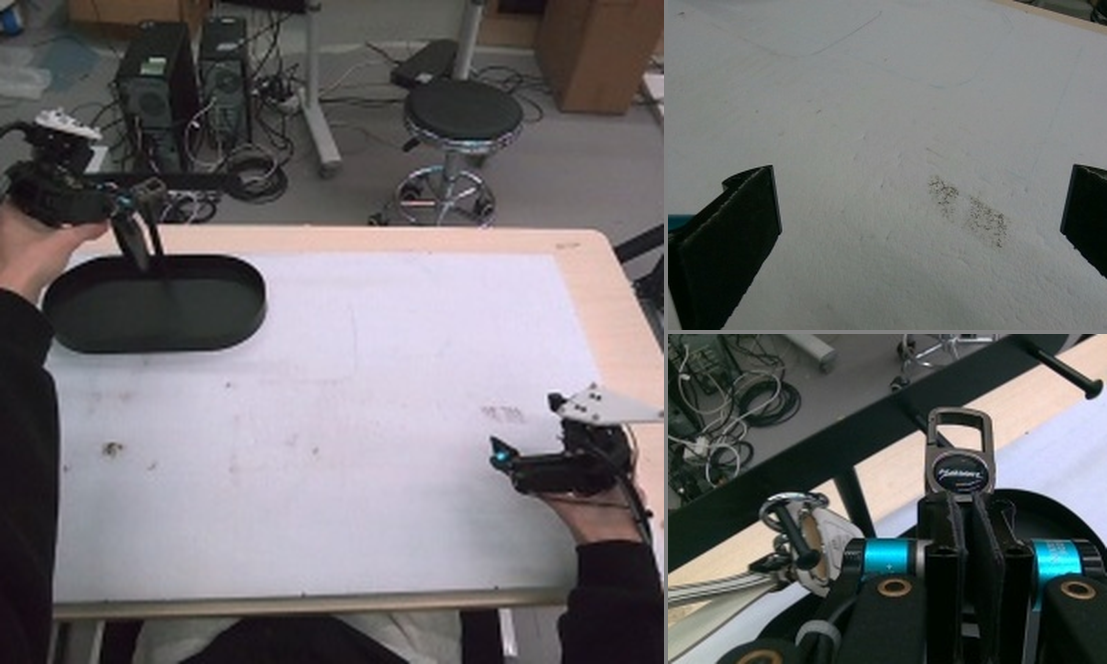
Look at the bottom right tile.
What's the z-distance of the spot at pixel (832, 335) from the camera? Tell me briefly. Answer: 1622 mm or so.
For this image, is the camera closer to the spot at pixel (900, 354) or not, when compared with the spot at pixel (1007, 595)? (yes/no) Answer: No
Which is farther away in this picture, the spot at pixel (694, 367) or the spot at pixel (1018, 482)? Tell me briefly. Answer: The spot at pixel (694, 367), by depth.
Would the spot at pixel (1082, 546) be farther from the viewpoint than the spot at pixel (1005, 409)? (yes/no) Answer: No
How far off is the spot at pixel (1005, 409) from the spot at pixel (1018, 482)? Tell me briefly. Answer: 111 mm or so.
